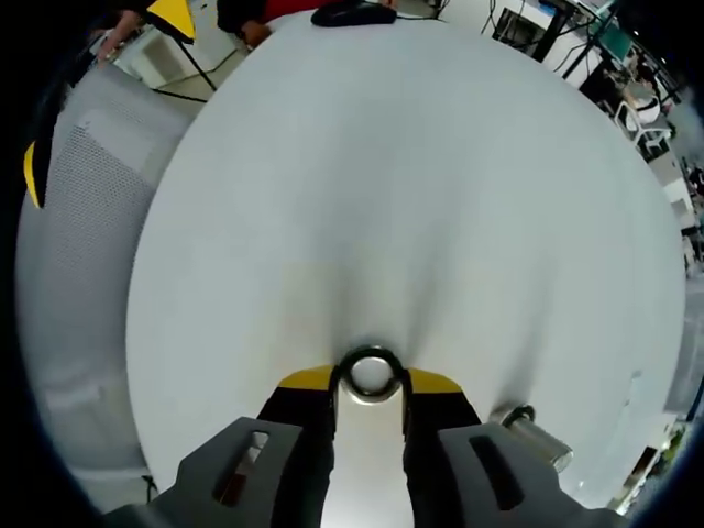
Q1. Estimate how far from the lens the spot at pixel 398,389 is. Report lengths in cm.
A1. 11.8 centimeters.

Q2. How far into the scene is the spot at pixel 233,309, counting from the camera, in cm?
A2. 12.5 centimeters.

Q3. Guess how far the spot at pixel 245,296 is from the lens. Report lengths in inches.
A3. 5.0 inches.

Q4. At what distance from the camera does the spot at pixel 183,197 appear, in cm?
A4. 13.7 centimeters.

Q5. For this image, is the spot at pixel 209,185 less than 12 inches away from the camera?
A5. Yes.

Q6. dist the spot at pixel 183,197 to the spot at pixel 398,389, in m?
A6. 0.203 meters.

